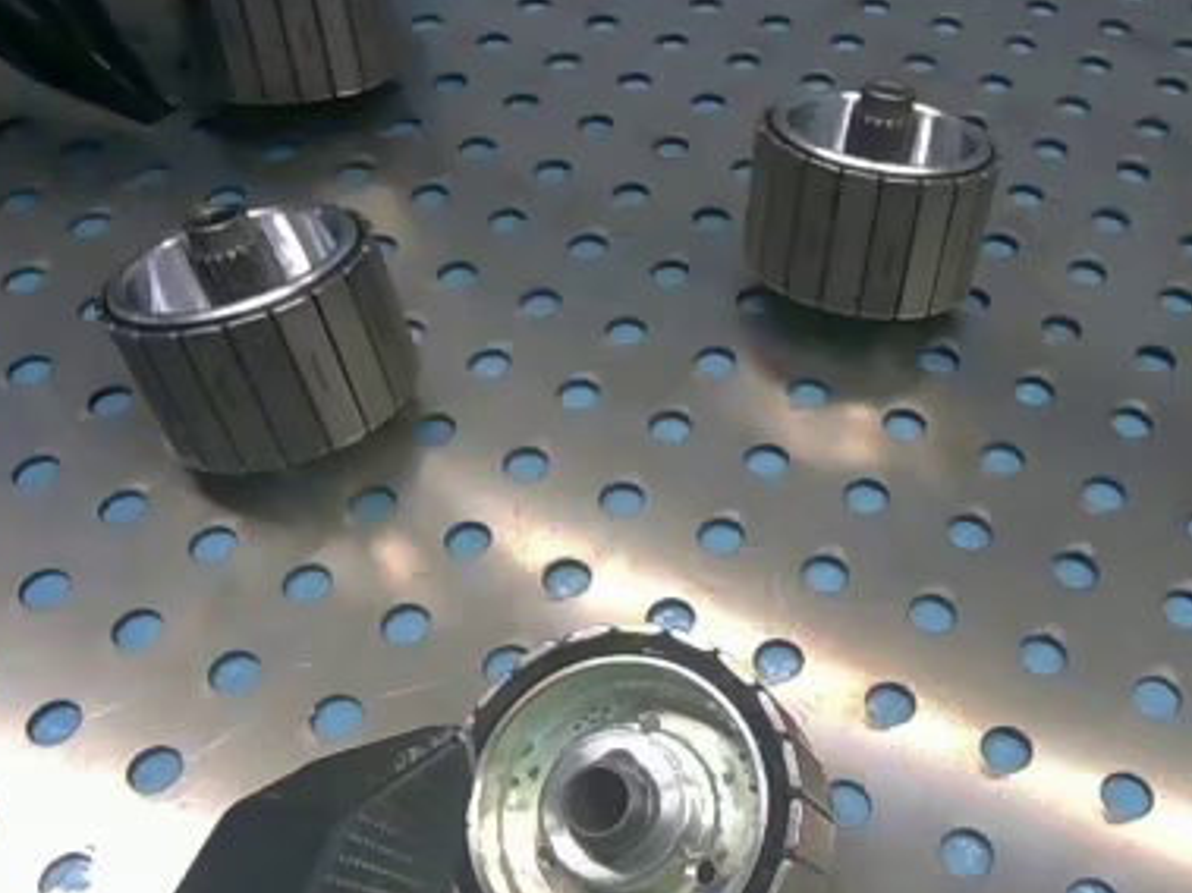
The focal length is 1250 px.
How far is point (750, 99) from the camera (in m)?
0.240
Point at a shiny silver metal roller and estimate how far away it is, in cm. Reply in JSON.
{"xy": [872, 183], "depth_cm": 18.3}
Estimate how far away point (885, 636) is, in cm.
17.1
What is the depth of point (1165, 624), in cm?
17.4
